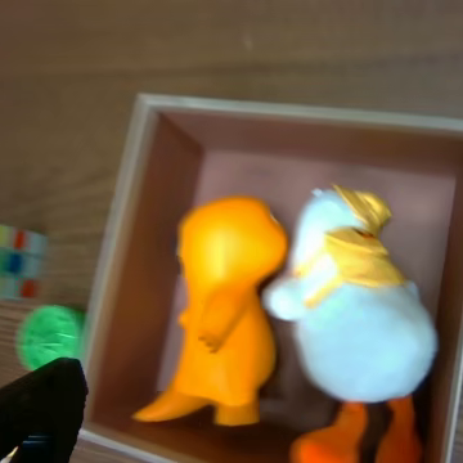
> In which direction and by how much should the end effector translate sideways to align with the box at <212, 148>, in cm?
5.1 cm to the left
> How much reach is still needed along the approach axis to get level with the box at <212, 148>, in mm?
249 mm
